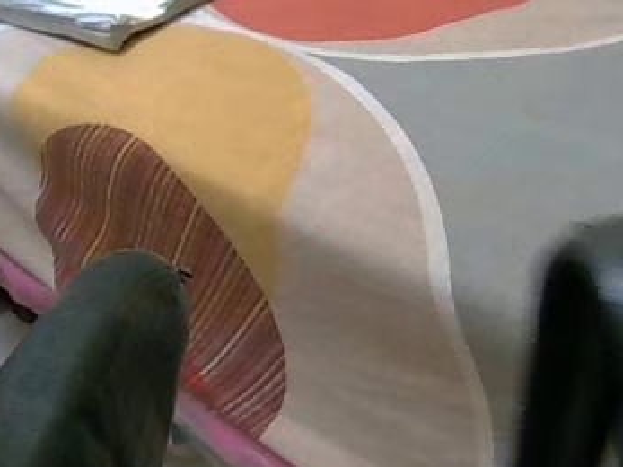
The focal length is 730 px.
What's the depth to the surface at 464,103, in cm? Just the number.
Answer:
44
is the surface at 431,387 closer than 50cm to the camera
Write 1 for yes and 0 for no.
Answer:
1
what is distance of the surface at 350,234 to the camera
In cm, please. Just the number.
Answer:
38
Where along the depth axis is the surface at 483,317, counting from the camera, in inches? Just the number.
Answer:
13
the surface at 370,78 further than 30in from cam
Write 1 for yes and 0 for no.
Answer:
0
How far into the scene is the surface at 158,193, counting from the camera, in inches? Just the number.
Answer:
19
